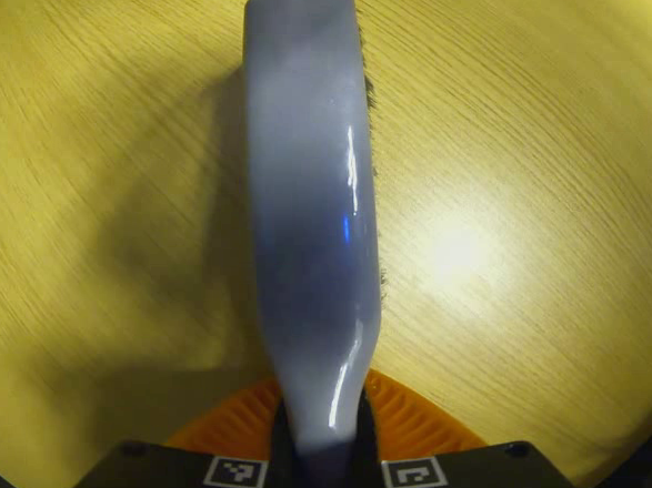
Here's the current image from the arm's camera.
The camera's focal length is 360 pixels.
1. The small grey broom at pixel [311, 203] is how far from the camera (inches)? Leave out the unit.
3
2. what's the real distance the small grey broom at pixel [311, 203] to the spot at [202, 245]
In inches, please. Leave out the unit.
3
3. What's the camera's distance to the yellow wooden desktop at pixel [62, 171] (inches)? Leave out the unit.
5
